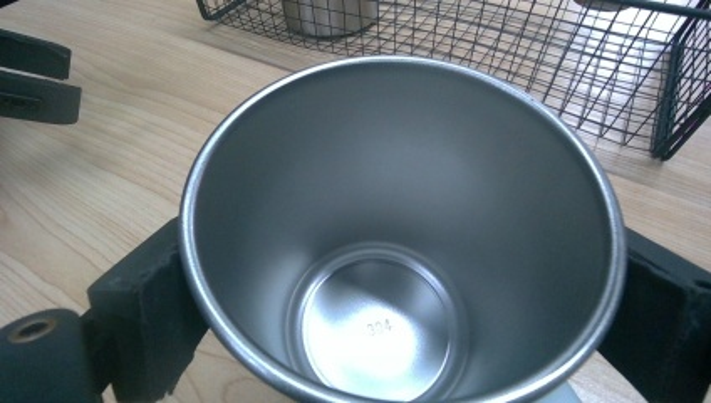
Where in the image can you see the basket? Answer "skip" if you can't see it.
(518, 57)
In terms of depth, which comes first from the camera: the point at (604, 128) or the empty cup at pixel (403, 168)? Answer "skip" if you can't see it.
empty cup at pixel (403, 168)
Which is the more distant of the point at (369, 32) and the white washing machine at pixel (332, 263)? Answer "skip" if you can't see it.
skip
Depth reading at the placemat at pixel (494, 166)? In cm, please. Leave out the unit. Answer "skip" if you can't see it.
skip
